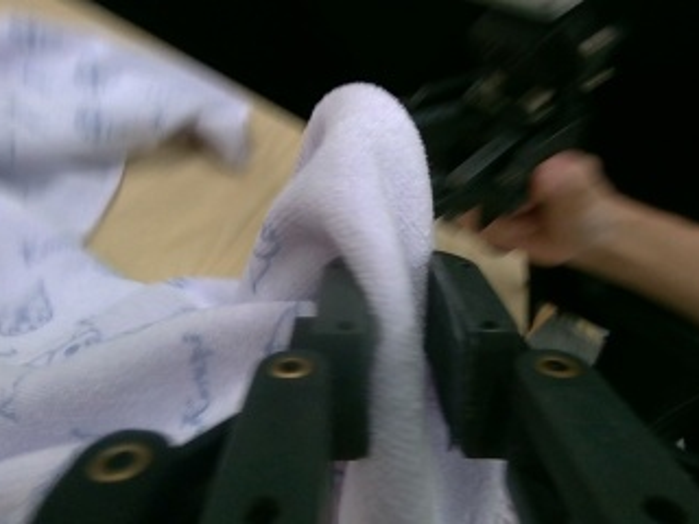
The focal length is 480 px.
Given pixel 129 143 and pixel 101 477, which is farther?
pixel 129 143

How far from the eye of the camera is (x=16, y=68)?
30.9 cm

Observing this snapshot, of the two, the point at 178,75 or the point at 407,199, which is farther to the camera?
the point at 178,75

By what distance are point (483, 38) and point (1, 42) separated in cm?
30.3

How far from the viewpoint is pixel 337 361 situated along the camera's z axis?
0.078m

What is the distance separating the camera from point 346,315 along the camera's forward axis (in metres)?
0.084

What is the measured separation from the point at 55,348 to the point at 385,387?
0.181 meters

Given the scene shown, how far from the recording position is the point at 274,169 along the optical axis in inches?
16.31

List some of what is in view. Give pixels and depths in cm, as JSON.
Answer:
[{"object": "towel", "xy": [370, 140], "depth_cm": 11.7}]

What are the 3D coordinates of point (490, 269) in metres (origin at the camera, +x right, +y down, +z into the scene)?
(0.131, 0.007, 0.440)

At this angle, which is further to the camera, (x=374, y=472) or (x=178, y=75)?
(x=178, y=75)

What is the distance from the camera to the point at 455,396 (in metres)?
0.077

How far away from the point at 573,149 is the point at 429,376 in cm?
19.8

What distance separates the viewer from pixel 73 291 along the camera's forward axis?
9.27 inches

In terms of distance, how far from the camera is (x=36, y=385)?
0.601ft

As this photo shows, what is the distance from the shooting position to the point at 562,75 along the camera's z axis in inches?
8.97

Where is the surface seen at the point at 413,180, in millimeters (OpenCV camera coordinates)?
(16, -20, 116)

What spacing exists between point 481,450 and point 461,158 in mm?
222
